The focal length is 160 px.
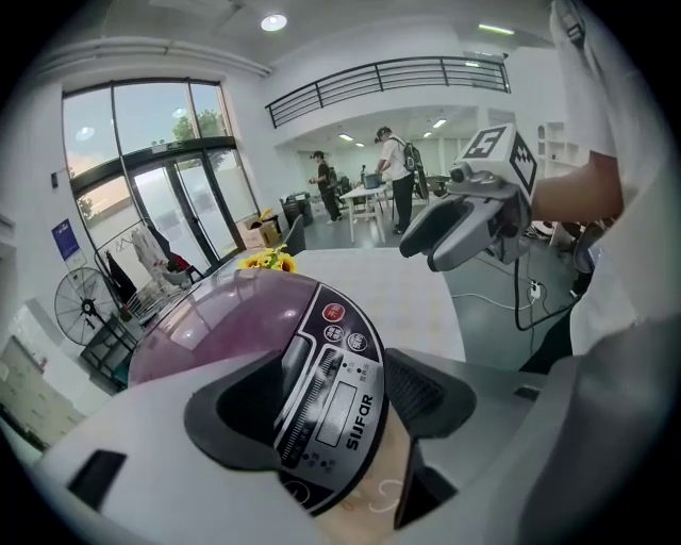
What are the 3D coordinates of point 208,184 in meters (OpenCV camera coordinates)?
(-2.728, -1.904, 2.617)

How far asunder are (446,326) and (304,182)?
20.196 feet

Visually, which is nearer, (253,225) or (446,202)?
(446,202)

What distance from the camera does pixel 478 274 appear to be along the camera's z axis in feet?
4.650

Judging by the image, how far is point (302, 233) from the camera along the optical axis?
136.8 centimetres

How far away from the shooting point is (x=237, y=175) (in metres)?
3.291

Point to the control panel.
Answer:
[334,394]

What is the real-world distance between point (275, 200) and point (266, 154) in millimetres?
1339

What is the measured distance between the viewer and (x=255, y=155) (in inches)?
132.35

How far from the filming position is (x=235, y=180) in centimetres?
325.4

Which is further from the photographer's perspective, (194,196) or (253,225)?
(253,225)

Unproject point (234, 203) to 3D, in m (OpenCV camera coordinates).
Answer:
(-2.452, -1.696, 3.322)

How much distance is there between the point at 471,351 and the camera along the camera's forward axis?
2.865ft

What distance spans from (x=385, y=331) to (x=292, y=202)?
403.2cm

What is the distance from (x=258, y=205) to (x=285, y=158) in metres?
1.955

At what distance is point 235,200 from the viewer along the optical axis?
333.5 cm

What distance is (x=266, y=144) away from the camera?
356.5 cm

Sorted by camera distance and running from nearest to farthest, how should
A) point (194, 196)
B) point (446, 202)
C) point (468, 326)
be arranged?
point (446, 202) < point (468, 326) < point (194, 196)
